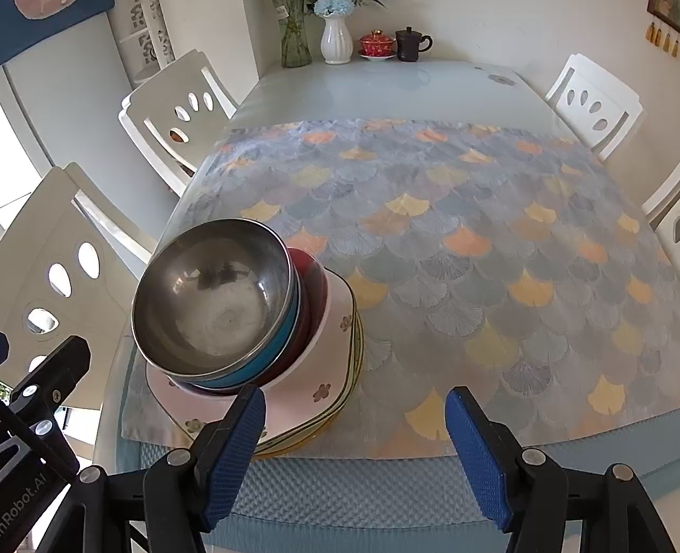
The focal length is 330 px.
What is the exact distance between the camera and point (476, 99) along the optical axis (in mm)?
652

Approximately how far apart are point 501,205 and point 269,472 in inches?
16.77

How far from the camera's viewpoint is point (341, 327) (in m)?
0.264

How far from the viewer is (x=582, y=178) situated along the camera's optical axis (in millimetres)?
456

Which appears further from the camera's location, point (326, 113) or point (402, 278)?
point (326, 113)

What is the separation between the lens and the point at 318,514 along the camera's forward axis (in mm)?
215

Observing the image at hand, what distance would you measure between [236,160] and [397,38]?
26.72 inches

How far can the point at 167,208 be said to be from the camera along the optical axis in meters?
1.271

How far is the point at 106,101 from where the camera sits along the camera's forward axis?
80.4 cm

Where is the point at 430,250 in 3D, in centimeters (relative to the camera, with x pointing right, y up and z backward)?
(10.4, 3.0, -36.7)

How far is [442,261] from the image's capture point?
0.357m

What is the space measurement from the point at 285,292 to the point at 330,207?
24.6 centimetres

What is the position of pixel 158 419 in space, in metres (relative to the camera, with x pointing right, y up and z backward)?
(-0.181, -0.136, -0.266)

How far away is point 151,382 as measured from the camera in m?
0.240

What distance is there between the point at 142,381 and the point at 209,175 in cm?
35.4

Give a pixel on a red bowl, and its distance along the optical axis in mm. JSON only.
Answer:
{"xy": [308, 275], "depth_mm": 234}

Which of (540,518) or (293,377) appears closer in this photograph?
(540,518)

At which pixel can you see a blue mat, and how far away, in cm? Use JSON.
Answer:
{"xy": [348, 504], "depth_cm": 21.9}

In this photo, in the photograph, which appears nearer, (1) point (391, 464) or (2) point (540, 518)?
(2) point (540, 518)
